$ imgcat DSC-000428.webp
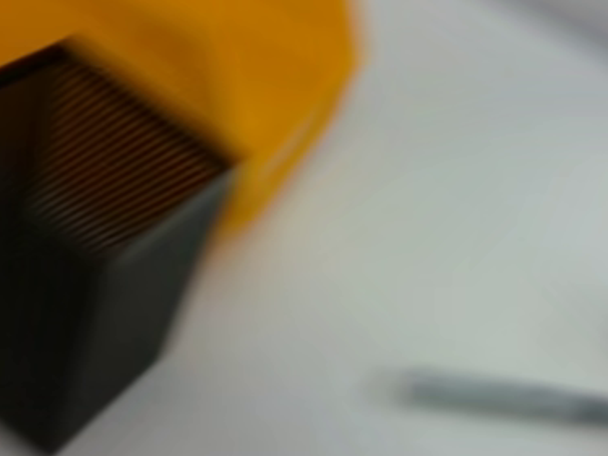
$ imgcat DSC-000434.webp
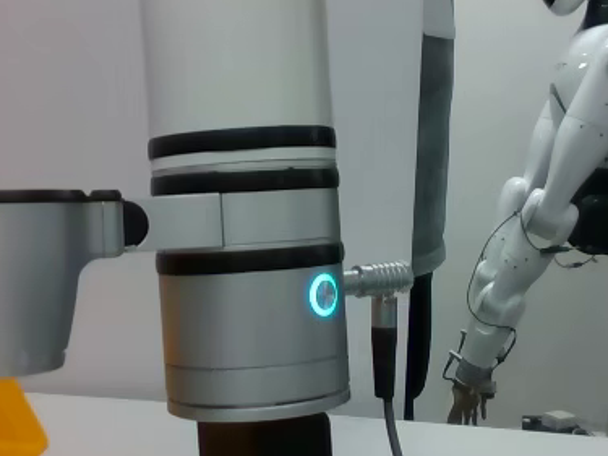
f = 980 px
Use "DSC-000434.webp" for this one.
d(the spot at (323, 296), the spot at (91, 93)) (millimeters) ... 555
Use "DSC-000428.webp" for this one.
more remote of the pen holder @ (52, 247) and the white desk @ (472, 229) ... white desk
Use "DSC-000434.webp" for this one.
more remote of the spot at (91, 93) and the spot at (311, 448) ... spot at (91, 93)
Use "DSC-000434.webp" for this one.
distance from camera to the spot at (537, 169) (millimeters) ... 2083
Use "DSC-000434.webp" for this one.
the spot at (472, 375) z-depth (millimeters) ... 2001
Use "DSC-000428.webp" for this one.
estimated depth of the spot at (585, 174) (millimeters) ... 597
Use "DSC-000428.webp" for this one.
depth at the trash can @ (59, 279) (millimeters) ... 274
